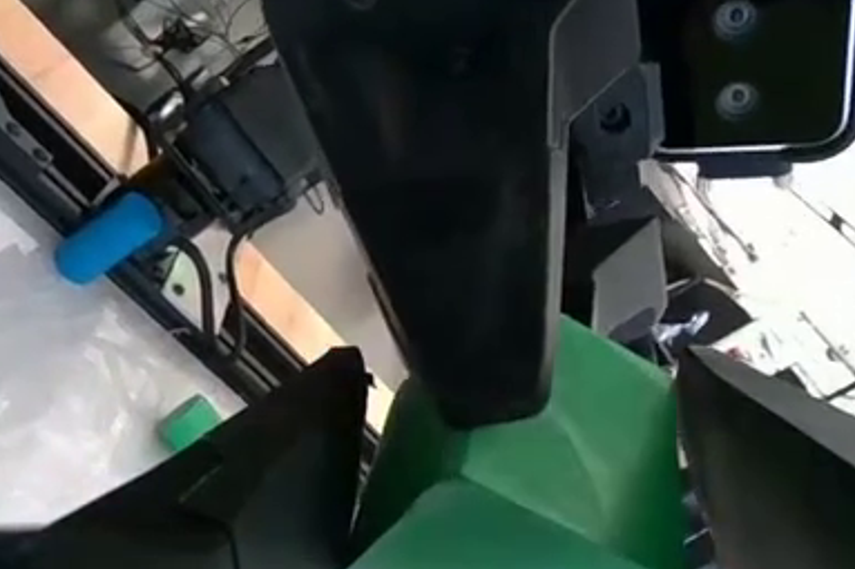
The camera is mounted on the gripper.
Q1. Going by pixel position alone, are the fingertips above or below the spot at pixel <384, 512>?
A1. In the photo, the fingertips are above the spot at pixel <384, 512>.

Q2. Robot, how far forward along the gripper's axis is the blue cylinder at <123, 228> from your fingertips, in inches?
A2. About 12.5 inches.

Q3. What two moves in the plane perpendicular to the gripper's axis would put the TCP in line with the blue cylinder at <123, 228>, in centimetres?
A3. Move the gripper 20.3 centimetres to the left and 7.9 centimetres down.

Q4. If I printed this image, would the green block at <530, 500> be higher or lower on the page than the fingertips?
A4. The green block at <530, 500> is lower in the image.

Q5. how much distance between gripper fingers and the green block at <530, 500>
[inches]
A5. It measures 1.1 inches.

